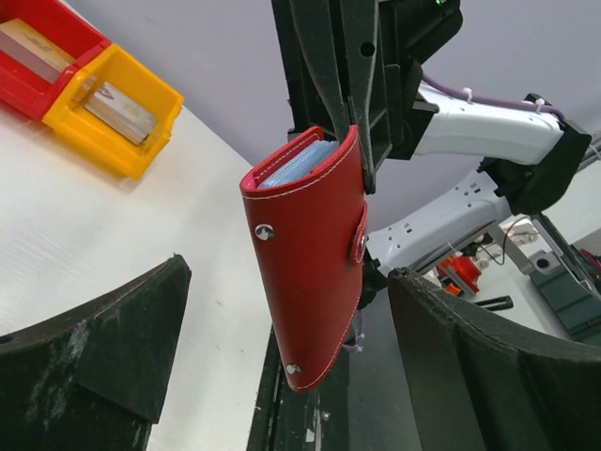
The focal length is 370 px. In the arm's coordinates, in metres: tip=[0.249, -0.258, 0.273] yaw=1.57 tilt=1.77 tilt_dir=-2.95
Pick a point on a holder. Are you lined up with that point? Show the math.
Holder: at (310, 255)
Going straight down, the gripper lands at: (287, 276)
Error right in the image ≈ 0.000 m
Error up in the image ≈ -0.001 m
Image right, in the arm's axes = (cos(yaw), sin(yaw)) = (cos(1.57), sin(1.57)) = (0.001, 1.000)
Image up, in the arm's axes = (-sin(yaw), cos(yaw)) = (-1.000, 0.001)
Move = error right × image right + error up × image up = 0.000 × (0.001, 1.000) + (-0.001) × (-1.000, 0.001) = (0.001, 0.000) m
Target = tip + move = (0.249, -0.258) + (0.001, 0.000) = (0.250, -0.258) m
Distance to move = √(0.001² + 0.000²) = 0.001 m
Lined up (within 0.02 m)? 0.001 < 0.02, so yes
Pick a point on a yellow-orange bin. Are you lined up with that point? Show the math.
Yellow-orange bin: at (101, 141)
Going straight down, the gripper lands at: (287, 276)
Error right in the image ≈ -0.136 m
Error up in the image ≈ 0.315 m
Image right, in the arm's axes = (cos(yaw), sin(yaw)) = (cos(1.57), sin(1.57)) = (0.001, 1.000)
Image up, in the arm's axes = (-sin(yaw), cos(yaw)) = (-1.000, 0.001)
Move = error right × image right + error up × image up = -0.136 × (0.001, 1.000) + 0.315 × (-1.000, 0.001) = (-0.315, -0.136) m
Target = tip + move = (0.249, -0.258) + (-0.315, -0.136) = (-0.066, -0.394) m
Distance to move = √((-0.315)² + (-0.136)²) = 0.343 m
Lined up (within 0.02 m)? 0.343 ≥ 0.02, so no
